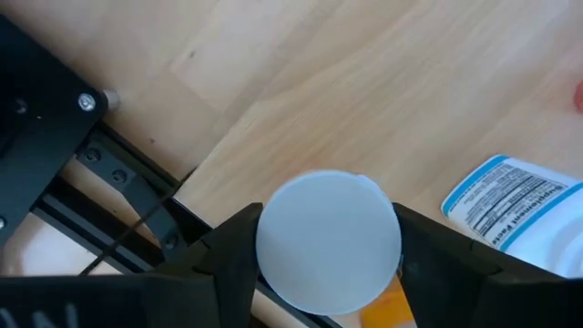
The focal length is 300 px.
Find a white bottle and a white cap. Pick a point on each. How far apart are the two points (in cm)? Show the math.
White bottle: at (515, 204), depth ≈ 13.4 cm
White cap: at (329, 231), depth ≈ 8.9 cm
Gap across the image ≈ 9.1 cm
Depth gap = 13.4 − 8.9 = 4.5 cm
Straight-line distance = √(gap across the image² + depth gap²) = √(9.1² + 4.5²) = 10.2 cm
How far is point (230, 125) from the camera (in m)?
0.207
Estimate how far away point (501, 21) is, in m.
0.154
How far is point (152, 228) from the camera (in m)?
0.181
